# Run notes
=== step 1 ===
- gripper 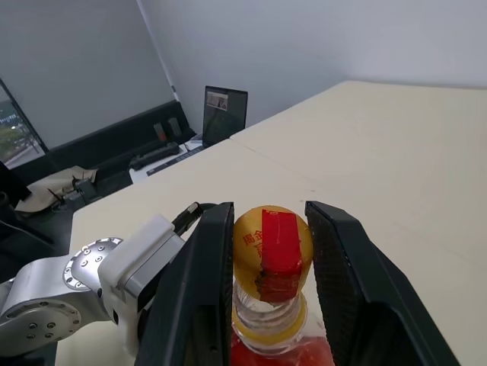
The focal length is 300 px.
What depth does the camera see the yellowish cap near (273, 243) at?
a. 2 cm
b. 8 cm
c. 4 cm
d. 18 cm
b. 8 cm
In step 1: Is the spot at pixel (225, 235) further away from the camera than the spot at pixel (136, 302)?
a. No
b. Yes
a. No
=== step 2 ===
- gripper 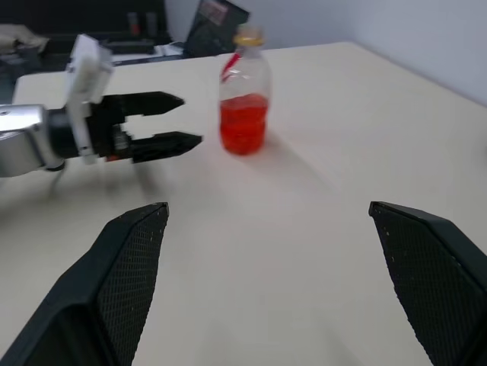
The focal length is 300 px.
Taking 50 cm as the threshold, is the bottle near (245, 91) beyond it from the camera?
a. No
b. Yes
a. No
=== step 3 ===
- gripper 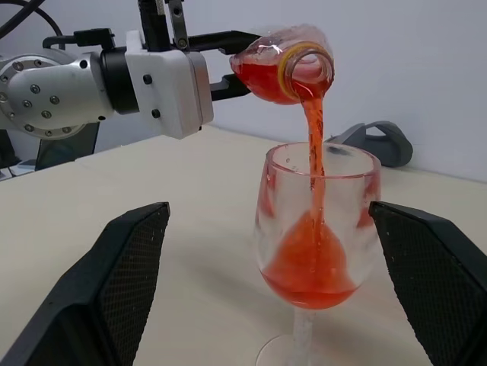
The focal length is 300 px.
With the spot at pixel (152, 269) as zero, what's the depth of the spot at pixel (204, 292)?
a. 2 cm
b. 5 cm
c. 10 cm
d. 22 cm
d. 22 cm
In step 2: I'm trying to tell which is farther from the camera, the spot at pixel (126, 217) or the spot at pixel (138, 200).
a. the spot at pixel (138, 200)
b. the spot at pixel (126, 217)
a. the spot at pixel (138, 200)
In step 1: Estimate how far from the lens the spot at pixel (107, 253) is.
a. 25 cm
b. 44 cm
a. 25 cm
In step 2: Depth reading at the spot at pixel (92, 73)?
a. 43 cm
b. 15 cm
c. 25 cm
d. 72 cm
c. 25 cm
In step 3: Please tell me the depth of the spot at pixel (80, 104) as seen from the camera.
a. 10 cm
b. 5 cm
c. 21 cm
c. 21 cm
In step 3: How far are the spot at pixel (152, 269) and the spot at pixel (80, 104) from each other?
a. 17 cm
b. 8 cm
a. 17 cm
